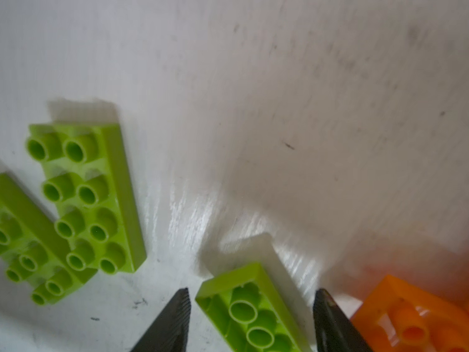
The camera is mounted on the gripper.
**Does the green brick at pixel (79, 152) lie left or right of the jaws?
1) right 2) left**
2)

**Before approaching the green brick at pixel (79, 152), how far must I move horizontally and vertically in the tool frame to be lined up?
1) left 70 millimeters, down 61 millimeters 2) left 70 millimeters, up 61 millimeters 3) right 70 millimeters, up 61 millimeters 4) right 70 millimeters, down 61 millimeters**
2)

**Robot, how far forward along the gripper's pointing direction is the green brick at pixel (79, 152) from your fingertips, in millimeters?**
17 millimeters

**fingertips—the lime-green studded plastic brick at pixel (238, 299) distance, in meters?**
0.009 meters

